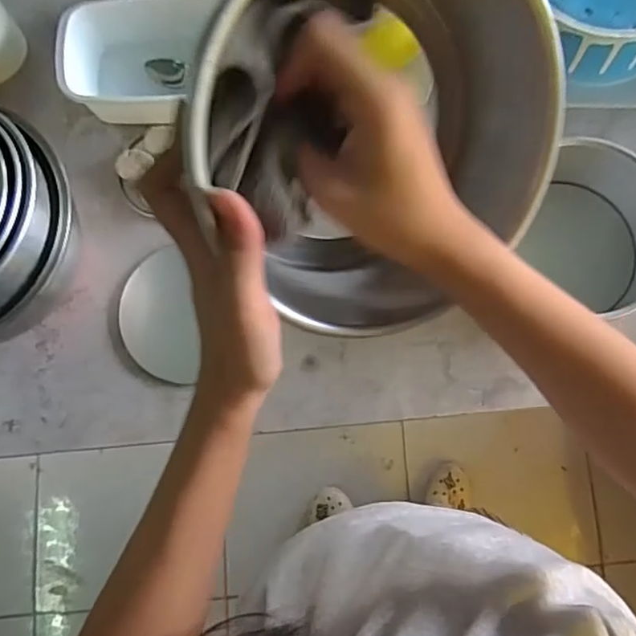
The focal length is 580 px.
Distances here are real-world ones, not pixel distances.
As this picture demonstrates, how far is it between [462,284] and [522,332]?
4.0 centimetres

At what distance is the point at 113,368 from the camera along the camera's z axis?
25.90 inches

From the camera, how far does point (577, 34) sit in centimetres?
61.8

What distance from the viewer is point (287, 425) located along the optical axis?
2.012 feet

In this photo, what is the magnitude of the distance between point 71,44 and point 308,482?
872mm

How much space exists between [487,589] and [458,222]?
20.7cm

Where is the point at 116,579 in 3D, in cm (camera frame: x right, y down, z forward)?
(-10.6, 14.4, 31.7)

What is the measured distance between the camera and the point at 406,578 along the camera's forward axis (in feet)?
1.10

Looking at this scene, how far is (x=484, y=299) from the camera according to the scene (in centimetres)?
28.6

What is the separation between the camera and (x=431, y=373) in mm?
621

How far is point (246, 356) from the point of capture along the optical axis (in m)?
0.27

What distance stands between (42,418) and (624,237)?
0.66 m

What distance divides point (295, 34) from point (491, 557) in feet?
1.06

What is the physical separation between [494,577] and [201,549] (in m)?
0.17

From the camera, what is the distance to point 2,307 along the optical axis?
55.1 cm

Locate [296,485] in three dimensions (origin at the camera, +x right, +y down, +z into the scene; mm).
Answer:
(-34, 360, 1206)

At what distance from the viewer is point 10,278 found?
1.791 ft

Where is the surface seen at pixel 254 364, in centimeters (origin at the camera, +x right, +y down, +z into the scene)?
(-2.7, 2.3, 27.1)
